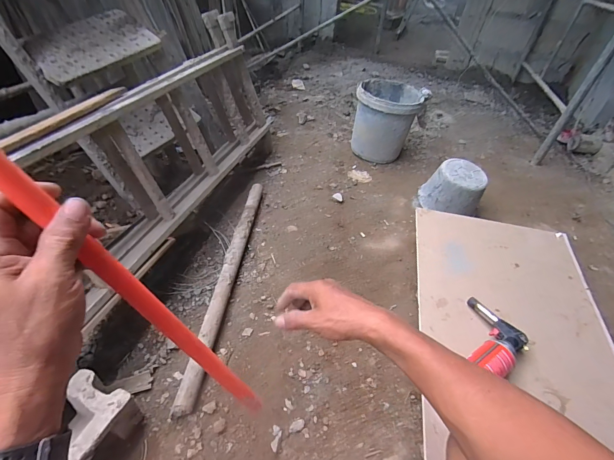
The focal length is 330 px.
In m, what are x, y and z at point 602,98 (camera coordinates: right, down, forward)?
(1.556, -0.693, 1.724)

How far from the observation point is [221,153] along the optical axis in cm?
133.9

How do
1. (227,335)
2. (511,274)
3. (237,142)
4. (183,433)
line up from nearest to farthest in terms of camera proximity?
(183,433) < (511,274) < (227,335) < (237,142)

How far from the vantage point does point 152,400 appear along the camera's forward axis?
31.97 inches

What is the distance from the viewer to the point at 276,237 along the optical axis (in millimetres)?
1225

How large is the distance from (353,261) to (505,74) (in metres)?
2.123

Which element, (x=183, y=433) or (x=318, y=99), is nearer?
(x=183, y=433)

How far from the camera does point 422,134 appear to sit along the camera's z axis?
5.961 feet

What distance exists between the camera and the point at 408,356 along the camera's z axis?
357mm

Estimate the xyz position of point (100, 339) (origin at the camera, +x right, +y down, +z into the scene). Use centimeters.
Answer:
(-57.8, 30.7, 91.3)

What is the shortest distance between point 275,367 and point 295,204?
66.9 cm

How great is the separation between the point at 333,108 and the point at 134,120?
1162 millimetres

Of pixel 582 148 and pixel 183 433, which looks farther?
pixel 582 148

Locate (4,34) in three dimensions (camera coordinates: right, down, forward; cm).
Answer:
(-80.6, -52.3, 87.2)

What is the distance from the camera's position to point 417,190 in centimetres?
143.9

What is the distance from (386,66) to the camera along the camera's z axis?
95.60 inches

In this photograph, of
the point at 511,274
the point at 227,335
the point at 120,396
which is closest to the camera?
the point at 120,396

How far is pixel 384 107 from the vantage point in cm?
140.1

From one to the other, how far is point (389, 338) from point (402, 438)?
1.872 ft

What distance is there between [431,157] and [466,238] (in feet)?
2.799

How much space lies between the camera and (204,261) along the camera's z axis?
1120 millimetres

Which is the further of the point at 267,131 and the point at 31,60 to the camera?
the point at 267,131

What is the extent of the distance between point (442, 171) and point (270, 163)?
2.458 feet
